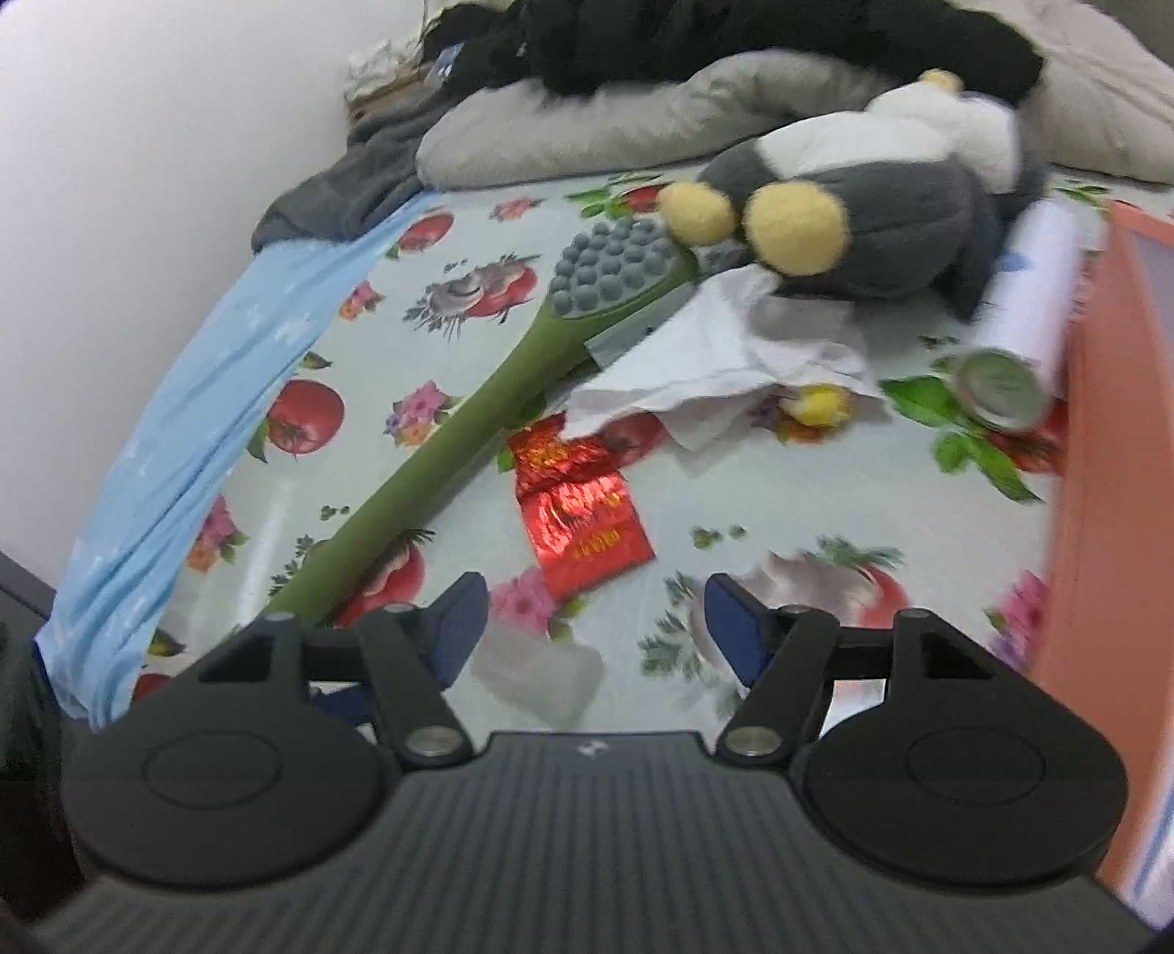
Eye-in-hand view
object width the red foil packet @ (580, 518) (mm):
58
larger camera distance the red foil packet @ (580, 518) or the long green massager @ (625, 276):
long green massager
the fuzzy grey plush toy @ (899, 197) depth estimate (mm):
226
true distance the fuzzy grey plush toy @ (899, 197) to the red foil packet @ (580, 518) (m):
0.24
